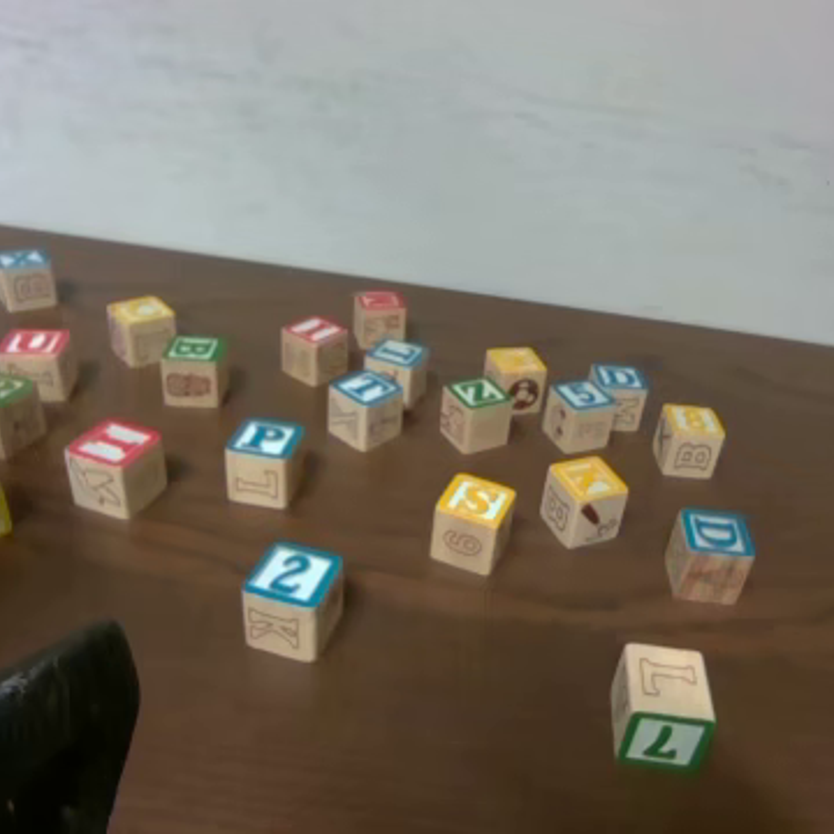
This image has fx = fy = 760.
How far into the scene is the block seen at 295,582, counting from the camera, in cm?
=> roughly 28.4 cm
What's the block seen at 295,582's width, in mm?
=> roughly 41 mm
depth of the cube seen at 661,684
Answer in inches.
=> roughly 10.5 in
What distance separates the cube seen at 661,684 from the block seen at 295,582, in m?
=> roughly 0.140 m
